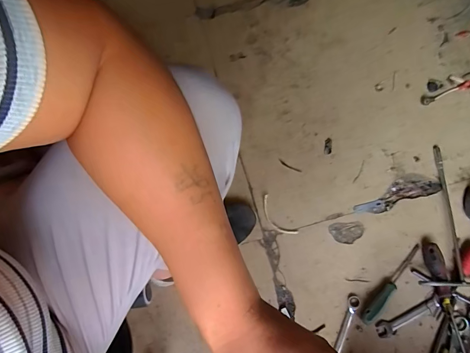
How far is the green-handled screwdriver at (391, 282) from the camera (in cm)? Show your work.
Edges: (418, 243), (364, 323)
True size across the line of sight ≈ 19.0 cm
Size in the image = √((418 - 364)² + (323 - 243)²) = 97 px
Focal length ≈ 330 px
Distance = focal length · true size / size in the image = 330 · 19.0 / 97 = 64.6 cm
